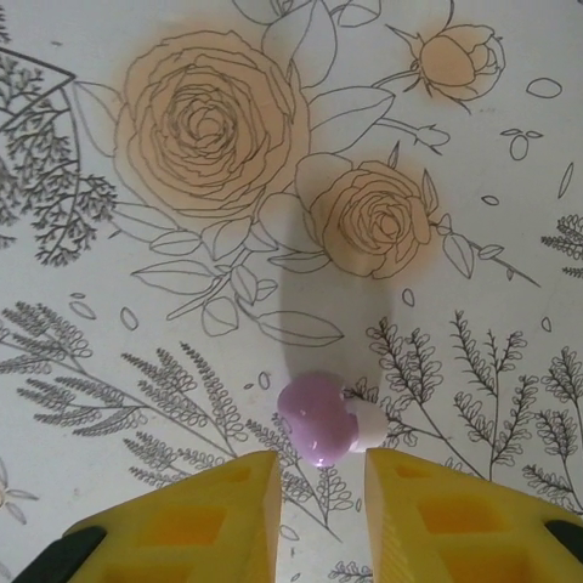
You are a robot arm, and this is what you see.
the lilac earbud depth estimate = 10.6 centimetres
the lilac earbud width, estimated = 1.9 centimetres
